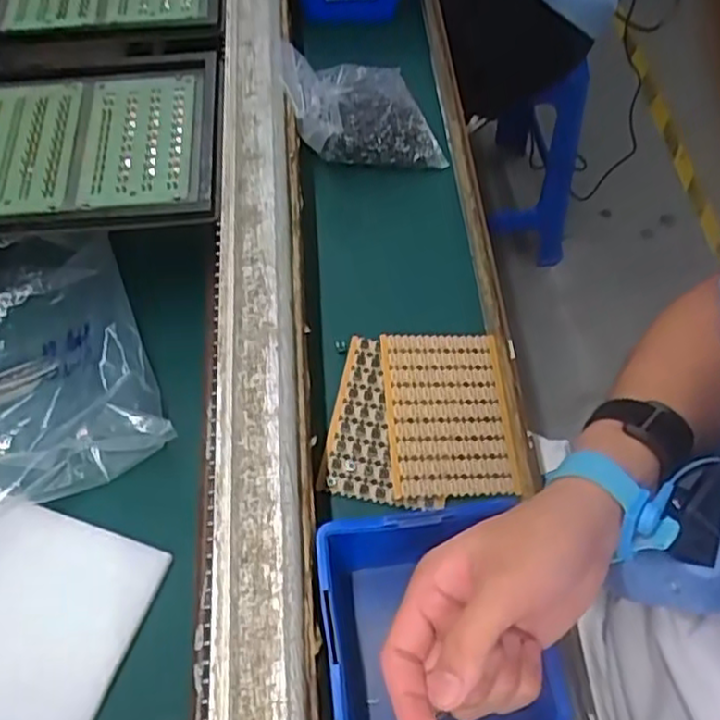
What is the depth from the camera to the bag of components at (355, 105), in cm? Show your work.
Opposite edges: (282, 42), (447, 167)
Real span parallel to the image plane ≈ 18.0 cm
Apparent span = √((447 - 282)² + (167 - 42)²) = 207 px
Focal length ≈ 710 px
Distance from the camera = focal length · real span / apparent span = 710 · 18.0 / 207 = 61.7 cm
